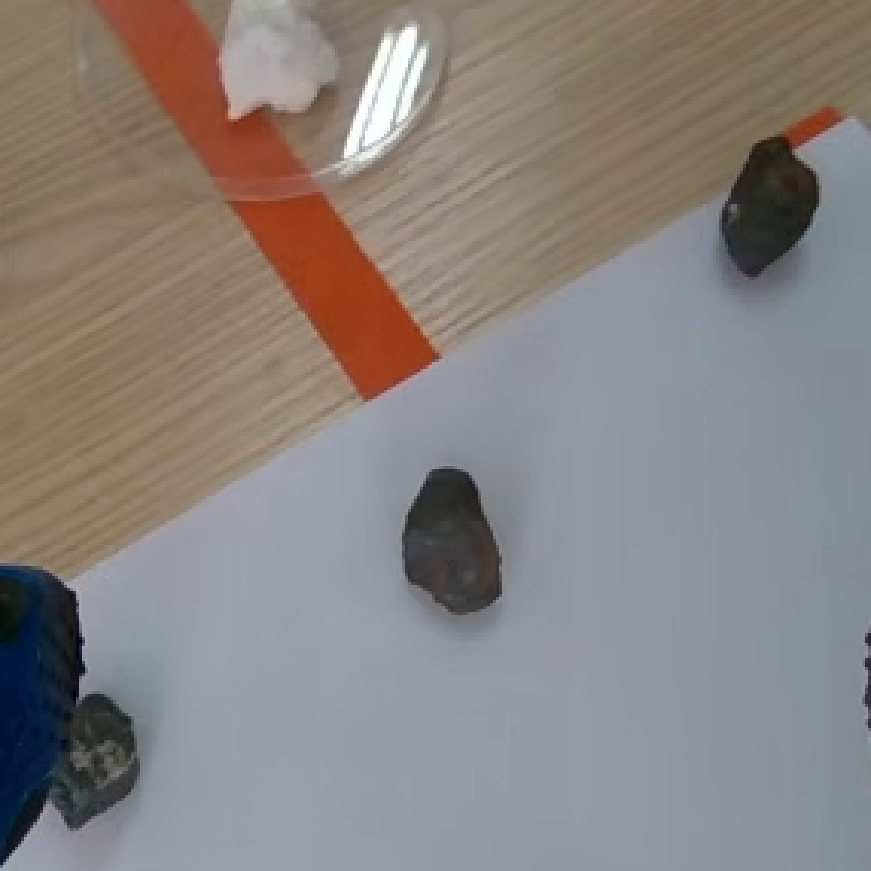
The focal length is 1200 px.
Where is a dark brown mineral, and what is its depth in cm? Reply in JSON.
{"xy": [775, 196], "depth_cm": 25.6}
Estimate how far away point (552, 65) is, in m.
0.29
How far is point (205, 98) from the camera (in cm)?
28.8
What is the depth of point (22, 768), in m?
0.11
